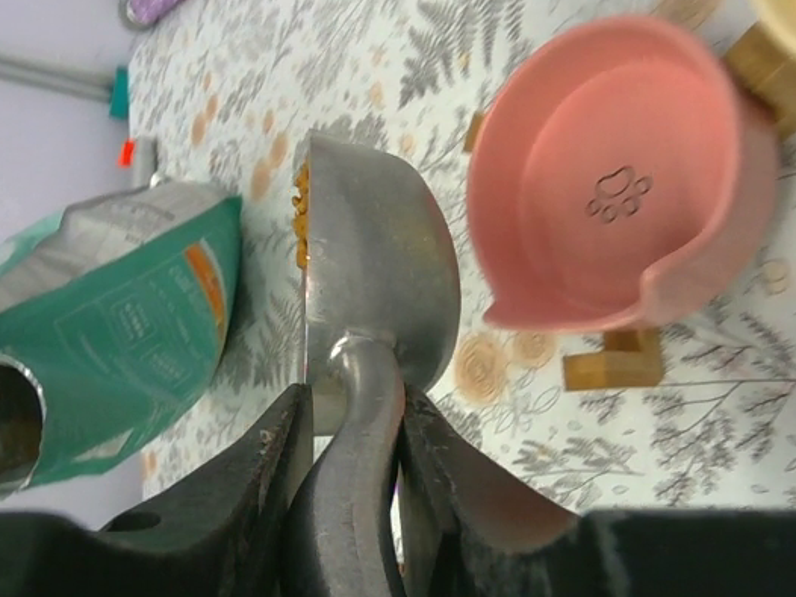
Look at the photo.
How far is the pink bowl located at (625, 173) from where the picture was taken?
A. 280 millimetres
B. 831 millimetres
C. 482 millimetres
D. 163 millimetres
A
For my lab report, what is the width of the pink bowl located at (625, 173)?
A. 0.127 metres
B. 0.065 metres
A
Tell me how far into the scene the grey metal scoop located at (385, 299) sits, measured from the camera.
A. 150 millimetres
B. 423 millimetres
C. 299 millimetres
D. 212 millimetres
A
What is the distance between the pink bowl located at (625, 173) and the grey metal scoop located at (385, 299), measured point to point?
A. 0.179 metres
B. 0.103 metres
A
